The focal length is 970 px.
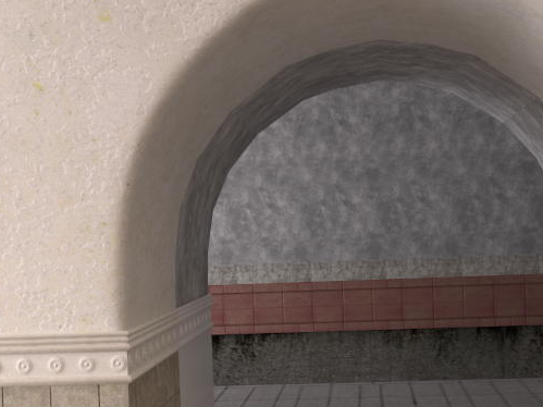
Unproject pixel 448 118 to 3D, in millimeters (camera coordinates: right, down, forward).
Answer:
(2223, -1067, 12119)

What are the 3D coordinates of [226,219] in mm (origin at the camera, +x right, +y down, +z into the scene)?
(-597, 214, 12945)

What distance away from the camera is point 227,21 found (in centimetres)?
439

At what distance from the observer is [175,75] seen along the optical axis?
453cm

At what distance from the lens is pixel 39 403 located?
4.85 meters

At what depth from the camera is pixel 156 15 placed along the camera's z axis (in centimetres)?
440

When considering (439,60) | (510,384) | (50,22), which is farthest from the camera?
(510,384)

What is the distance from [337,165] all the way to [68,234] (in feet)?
26.4

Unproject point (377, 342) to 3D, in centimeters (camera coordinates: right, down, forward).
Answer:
(142, 187, 1290)

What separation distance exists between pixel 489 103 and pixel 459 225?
5.73 m

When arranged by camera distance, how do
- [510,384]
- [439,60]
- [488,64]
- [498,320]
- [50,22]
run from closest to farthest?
1. [50,22]
2. [488,64]
3. [439,60]
4. [510,384]
5. [498,320]

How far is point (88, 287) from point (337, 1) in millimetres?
1886

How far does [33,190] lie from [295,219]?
324 inches

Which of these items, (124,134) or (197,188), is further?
(197,188)

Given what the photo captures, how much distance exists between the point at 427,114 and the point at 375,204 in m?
1.39

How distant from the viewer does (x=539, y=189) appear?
12.5 meters

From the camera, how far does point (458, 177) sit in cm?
1252

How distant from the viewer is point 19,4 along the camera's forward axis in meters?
4.41

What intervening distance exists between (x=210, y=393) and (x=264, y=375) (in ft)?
19.4

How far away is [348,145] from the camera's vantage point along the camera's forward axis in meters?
12.4

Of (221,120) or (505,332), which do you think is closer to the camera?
(221,120)

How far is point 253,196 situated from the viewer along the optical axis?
12.8 meters

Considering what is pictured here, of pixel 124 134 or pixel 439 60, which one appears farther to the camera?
pixel 439 60
